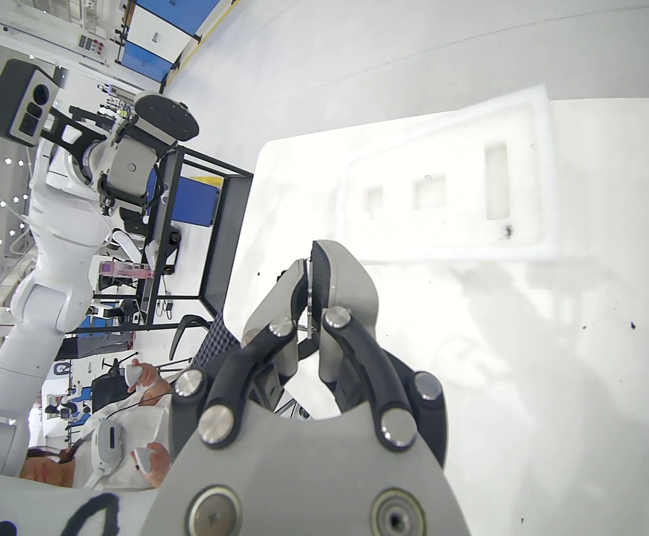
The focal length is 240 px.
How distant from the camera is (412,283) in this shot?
0.385m

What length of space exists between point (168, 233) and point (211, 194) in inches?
43.40

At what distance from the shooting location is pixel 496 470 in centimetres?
27.7

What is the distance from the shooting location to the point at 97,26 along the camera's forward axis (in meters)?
3.593

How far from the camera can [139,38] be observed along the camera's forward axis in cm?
354.7

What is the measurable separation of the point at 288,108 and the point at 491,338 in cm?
182.3

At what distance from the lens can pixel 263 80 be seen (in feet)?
6.415

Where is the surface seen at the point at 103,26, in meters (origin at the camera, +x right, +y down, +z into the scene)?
(-3.613, -3.922, 3.629)

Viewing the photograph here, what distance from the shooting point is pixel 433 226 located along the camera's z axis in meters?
0.340

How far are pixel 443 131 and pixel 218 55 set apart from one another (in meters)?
3.596

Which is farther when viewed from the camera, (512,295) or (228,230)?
(228,230)

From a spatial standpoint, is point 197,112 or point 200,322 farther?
point 197,112

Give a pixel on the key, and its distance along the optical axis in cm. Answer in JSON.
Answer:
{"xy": [309, 296], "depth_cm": 11.4}

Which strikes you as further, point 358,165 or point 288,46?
point 288,46

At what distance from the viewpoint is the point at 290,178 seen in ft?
2.064

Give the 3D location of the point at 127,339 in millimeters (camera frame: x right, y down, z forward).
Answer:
(-2608, 1137, 3242)

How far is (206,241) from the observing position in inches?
89.16

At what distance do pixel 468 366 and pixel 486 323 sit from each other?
0.065 m
